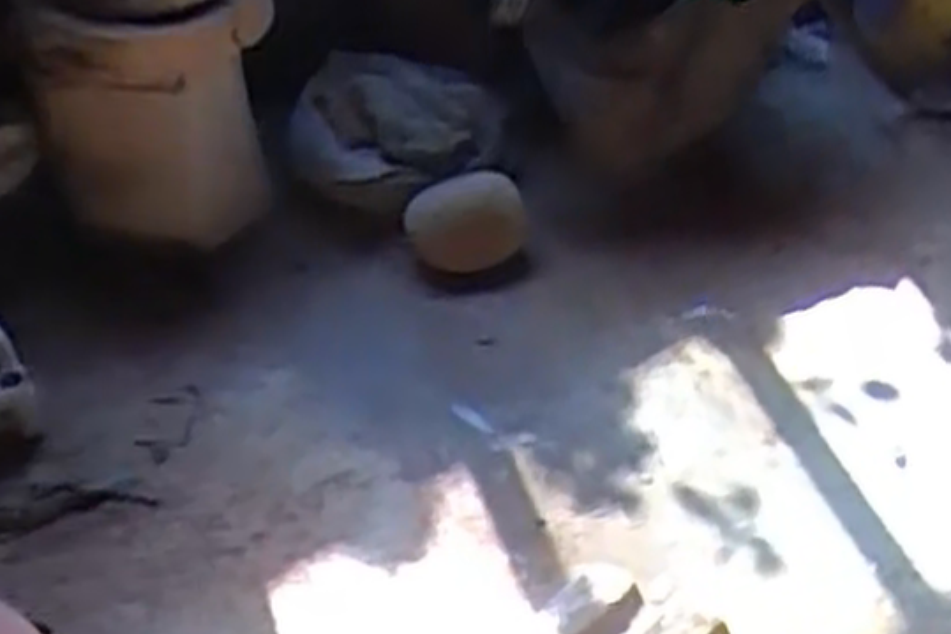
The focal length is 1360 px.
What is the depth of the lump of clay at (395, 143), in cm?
124.0
